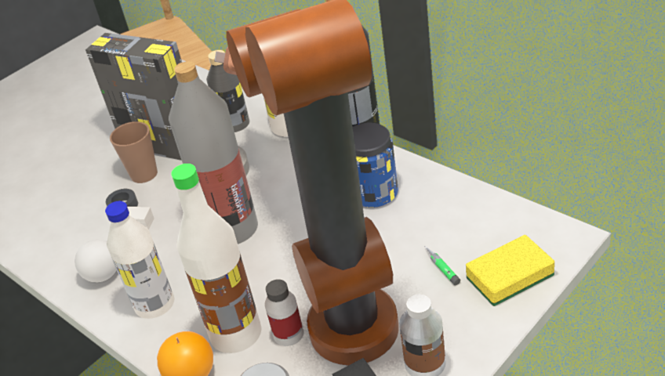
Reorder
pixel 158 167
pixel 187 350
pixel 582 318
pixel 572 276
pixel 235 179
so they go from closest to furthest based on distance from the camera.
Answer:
pixel 187 350
pixel 572 276
pixel 235 179
pixel 158 167
pixel 582 318

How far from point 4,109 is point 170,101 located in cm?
51.7

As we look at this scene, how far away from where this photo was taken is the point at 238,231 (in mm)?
1348

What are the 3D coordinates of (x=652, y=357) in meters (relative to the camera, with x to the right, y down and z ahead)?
(0.810, 0.430, 2.153)

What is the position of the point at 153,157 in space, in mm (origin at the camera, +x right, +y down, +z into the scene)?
(-318, -55, 1506)

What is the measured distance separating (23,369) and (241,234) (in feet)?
3.770

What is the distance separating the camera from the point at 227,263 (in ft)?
3.589

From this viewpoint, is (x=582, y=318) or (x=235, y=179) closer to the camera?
(x=235, y=179)

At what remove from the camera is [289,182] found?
1464mm

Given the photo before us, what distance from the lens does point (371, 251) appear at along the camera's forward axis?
1.067 m

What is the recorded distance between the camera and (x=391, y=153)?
1.334 m

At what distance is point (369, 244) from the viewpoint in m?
1.071

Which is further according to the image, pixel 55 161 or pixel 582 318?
pixel 582 318

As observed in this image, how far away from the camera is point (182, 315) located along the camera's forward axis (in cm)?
126.1

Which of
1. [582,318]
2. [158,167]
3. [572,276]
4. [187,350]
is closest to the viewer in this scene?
[187,350]

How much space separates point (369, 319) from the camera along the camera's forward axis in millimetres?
1138

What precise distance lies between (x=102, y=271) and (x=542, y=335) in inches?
52.80

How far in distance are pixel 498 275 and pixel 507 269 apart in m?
0.017

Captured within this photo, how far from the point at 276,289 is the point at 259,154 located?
0.446 metres

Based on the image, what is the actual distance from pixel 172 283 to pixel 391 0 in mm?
1555

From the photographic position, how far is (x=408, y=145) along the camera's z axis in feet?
9.683

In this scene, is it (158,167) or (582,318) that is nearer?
(158,167)

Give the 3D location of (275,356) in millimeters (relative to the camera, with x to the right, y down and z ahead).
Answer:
(-79, 234, 1177)
